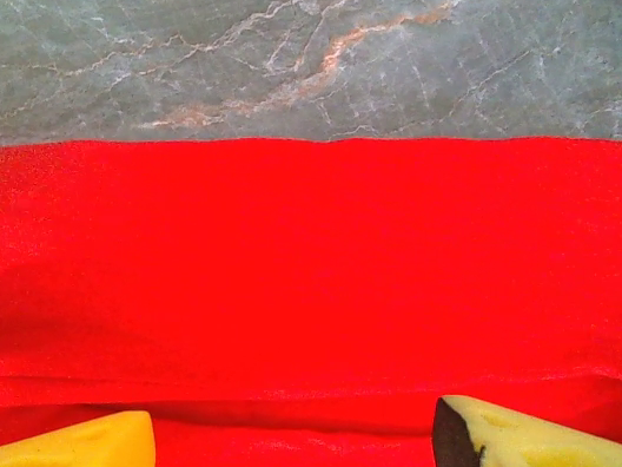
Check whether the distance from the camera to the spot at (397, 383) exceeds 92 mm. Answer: Yes.
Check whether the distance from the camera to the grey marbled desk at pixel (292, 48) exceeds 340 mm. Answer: No.
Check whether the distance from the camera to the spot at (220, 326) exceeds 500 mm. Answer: No.
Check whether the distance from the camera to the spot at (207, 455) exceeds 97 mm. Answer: Yes.
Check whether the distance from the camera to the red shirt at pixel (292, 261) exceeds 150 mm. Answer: Yes.
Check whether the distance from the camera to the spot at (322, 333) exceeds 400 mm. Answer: No.
